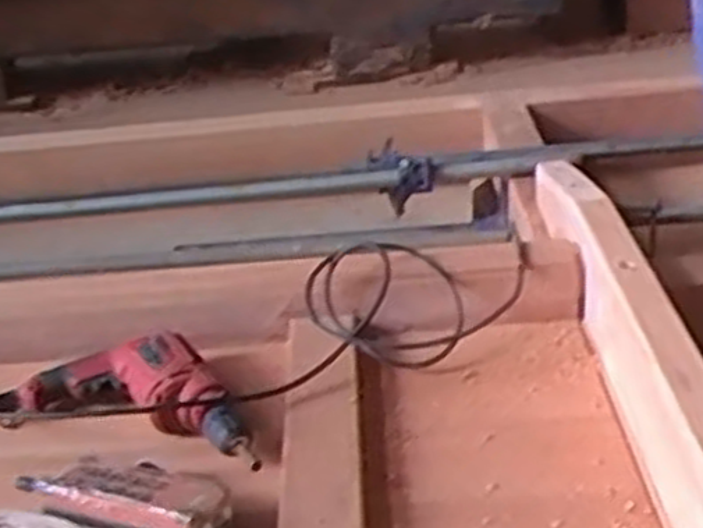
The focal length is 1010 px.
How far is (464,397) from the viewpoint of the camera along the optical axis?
3.499 feet

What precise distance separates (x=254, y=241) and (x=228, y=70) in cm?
91.4

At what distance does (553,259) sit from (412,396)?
0.242m

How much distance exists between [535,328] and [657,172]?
0.572 m

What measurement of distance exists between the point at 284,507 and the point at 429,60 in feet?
5.868

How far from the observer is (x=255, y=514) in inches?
35.51

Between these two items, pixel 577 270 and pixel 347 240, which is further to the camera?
pixel 347 240

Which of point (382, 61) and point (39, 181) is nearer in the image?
point (39, 181)

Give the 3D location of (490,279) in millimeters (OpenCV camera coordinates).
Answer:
(158, 17, 1162)

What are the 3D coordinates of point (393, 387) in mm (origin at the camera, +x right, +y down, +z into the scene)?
(45, 132, 1085)

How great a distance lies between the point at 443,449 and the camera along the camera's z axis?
39.29 inches

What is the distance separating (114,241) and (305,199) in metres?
0.326

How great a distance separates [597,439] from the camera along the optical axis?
997 millimetres

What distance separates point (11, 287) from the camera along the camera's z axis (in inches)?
43.08

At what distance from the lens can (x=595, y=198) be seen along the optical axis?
1211 mm

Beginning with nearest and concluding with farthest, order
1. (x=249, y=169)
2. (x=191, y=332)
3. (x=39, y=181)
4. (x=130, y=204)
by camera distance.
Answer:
1. (x=191, y=332)
2. (x=130, y=204)
3. (x=39, y=181)
4. (x=249, y=169)

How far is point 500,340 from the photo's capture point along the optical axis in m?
1.137

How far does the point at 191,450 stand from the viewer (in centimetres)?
100.9

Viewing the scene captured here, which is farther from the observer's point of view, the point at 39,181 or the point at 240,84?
the point at 240,84

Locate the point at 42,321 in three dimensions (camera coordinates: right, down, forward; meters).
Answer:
(-0.342, 0.063, 1.109)

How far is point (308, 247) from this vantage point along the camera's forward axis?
1.615 meters

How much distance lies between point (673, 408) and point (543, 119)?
3.298ft

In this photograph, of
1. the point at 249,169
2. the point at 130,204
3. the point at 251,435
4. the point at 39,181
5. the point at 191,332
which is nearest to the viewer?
the point at 251,435
